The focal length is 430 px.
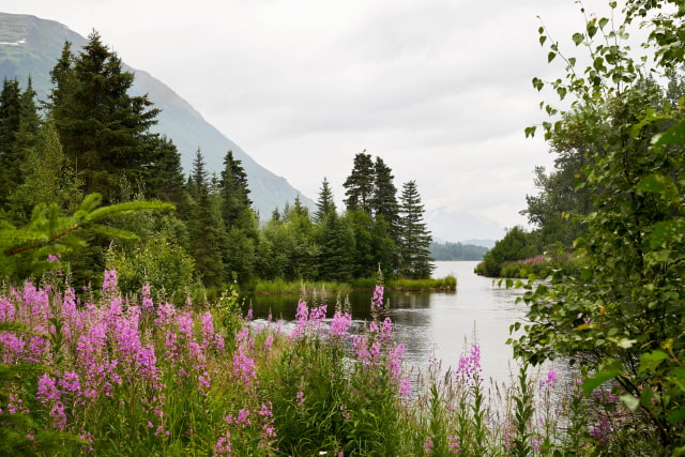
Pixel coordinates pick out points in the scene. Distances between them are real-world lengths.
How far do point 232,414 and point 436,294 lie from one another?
3487cm

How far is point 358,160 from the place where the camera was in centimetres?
5812

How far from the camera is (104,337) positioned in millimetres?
4609

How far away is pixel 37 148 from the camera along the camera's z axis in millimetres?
27062

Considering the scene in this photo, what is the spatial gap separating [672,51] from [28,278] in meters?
10.3

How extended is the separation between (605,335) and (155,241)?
49.9ft

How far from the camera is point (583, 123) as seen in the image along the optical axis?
3.29 m

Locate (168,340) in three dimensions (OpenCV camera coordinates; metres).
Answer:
(-2.05, 1.32, 5.08)

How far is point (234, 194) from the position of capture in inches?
2098

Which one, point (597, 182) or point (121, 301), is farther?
point (121, 301)

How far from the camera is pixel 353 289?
44.1m

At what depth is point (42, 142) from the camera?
26.6 m

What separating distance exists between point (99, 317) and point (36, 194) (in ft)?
54.4

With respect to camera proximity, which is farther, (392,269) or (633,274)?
(392,269)

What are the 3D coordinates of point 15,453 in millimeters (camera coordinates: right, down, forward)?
(-1466, 1008, 1935)

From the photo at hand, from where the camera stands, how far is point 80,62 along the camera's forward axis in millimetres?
23516

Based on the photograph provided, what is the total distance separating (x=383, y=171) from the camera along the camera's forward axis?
58.5m

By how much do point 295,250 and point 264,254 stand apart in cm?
337

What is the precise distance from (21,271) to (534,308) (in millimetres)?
3221

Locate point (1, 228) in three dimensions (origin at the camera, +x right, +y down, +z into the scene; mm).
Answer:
(-1572, 0, 1990)

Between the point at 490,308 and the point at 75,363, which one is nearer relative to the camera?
the point at 75,363

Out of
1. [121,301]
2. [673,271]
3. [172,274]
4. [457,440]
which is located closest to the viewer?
[673,271]

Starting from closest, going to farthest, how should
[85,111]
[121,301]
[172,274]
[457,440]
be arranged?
[457,440], [121,301], [172,274], [85,111]
